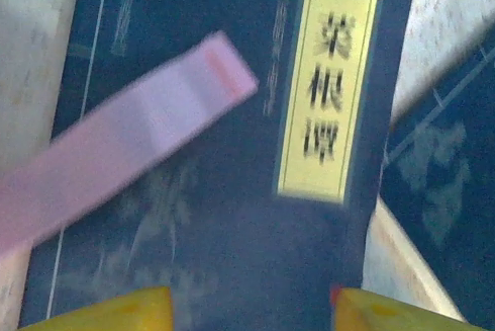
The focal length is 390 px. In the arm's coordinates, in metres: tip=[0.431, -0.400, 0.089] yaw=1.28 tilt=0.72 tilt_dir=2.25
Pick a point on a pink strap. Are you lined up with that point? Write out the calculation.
Pink strap: at (105, 165)
Going straight down, the gripper lands at: (184, 271)
Gap right in the picture ≈ -0.030 m
Gap up in the picture ≈ 0.037 m
Picture right, in the arm's axes = (cos(yaw), sin(yaw)) = (cos(1.28), sin(1.28)) = (0.287, 0.958)
Picture up, in the arm's axes = (-sin(yaw), cos(yaw)) = (-0.958, 0.287)
Move = gap right × picture right + gap up × picture up = -0.030 × (0.287, 0.958) + 0.037 × (-0.958, 0.287) = (-0.044, -0.018) m
Target = tip + move = (0.431, -0.400) + (-0.044, -0.018) = (0.387, -0.418) m
Length of the move = √((-0.044)² + (-0.018)²) = 0.048 m
Lined up (within 0.02 m)? 0.048 ≥ 0.02, so no
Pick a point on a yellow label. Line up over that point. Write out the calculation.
Yellow label: at (316, 165)
Going straight down, the gripper lands at: (184, 271)
Gap right in the picture ≈ 0.053 m
Gap up in the picture ≈ 0.041 m
Picture right, in the arm's axes = (cos(yaw), sin(yaw)) = (cos(1.28), sin(1.28)) = (0.287, 0.958)
Picture up, in the arm's axes = (-sin(yaw), cos(yaw)) = (-0.958, 0.287)
Move = gap right × picture right + gap up × picture up = 0.053 × (0.287, 0.958) + 0.041 × (-0.958, 0.287) = (-0.024, 0.063) m
Target = tip + move = (0.431, -0.400) + (-0.024, 0.063) = (0.407, -0.337) m
Length of the move = √((-0.024)² + 0.063²) = 0.067 m
Lined up already (within 0.02 m)? 0.067 ≥ 0.02, so no
